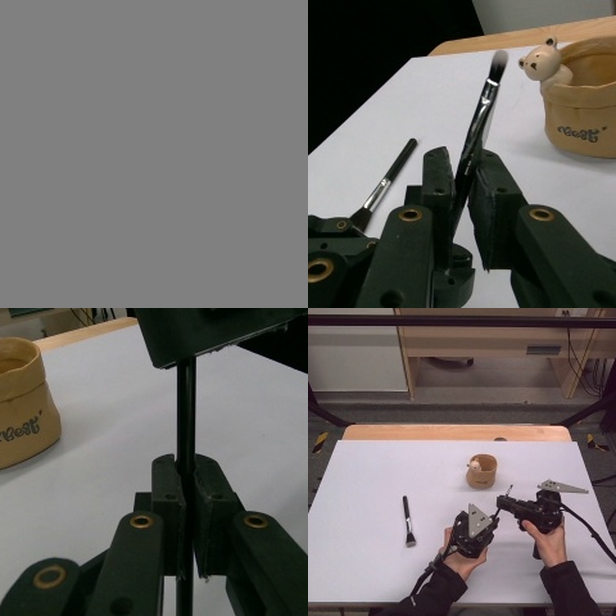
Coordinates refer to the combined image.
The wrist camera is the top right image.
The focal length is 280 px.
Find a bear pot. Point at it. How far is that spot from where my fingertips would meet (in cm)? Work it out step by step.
Where the fingertips would meet: pixel (456, 170), depth ≈ 11.2 cm
Bear pot: pixel (606, 96), depth ≈ 18.9 cm
Ahead = object depth − fingertip depth = 18.9 − 11.2 = 7.7 cm
Right of the fingertips ≈ 10.8 cm
Down from the fingertips ≈ -4.5 cm
Straight-line distance = √(ahead² + right² + down²) = √(7.7² + 10.8² + (-4.5)²) = 14.0 cm
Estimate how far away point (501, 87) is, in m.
0.39
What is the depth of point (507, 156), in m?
0.29
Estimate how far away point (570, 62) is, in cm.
24.1
